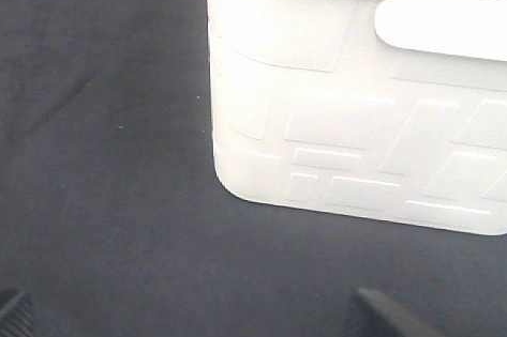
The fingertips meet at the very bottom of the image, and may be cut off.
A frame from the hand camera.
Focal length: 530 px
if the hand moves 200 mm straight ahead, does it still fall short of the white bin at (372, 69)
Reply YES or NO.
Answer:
NO
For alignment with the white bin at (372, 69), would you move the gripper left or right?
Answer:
right
